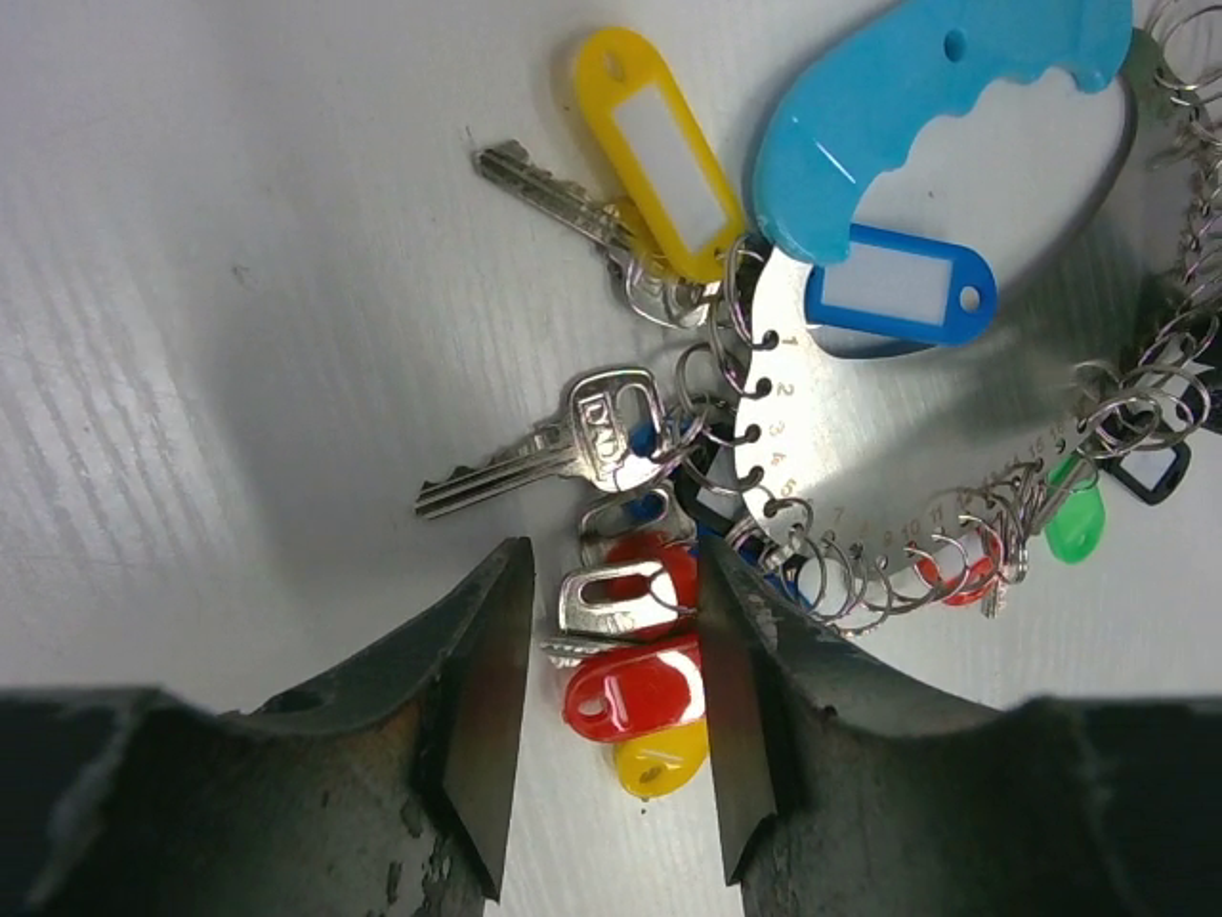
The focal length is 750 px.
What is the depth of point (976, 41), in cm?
16.0
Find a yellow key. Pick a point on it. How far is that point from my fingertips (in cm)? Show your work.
Where the fingertips would meet: at (610, 553), depth ≈ 14.9 cm
Yellow key: at (638, 115), depth ≈ 13.2 cm
Forward = object depth - fingertip depth = 13.2 - 14.9 = -1.7 cm
Right of the fingertips ≈ 0.5 cm
Down from the fingertips ≈ -8.0 cm
Straight-line distance = sqrt(forward^2 + right^2 + down^2) = sqrt((-1.7)^2 + 0.5^2 + (-8.0)^2) = 8.2 cm
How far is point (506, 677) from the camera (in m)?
0.110
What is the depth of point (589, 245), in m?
0.140
